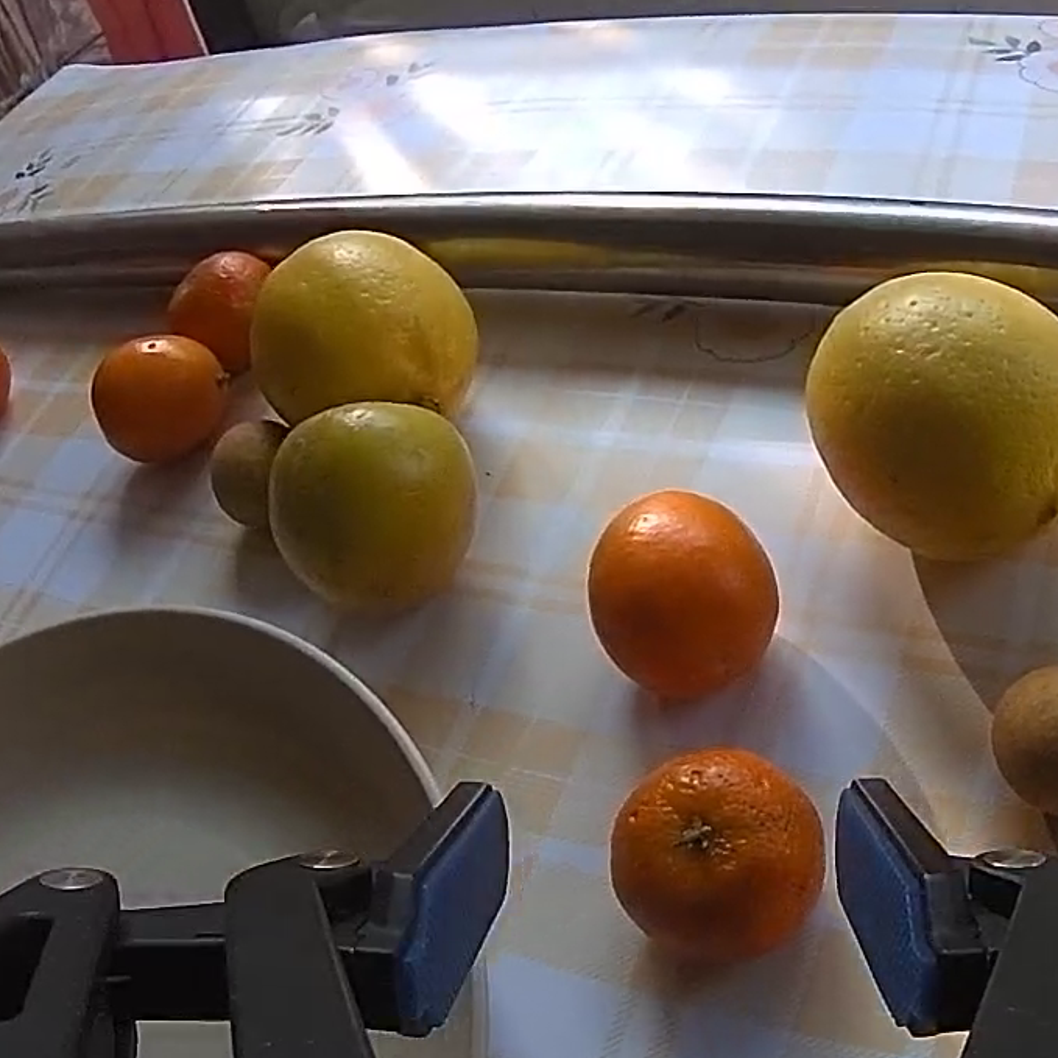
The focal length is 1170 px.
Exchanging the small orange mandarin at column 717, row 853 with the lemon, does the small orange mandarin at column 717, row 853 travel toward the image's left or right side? Left
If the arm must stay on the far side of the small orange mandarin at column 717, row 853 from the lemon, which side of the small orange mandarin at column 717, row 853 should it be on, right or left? Right
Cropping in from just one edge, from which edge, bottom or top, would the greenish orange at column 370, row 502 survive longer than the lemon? Top
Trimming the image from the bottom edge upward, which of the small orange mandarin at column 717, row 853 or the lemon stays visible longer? The lemon
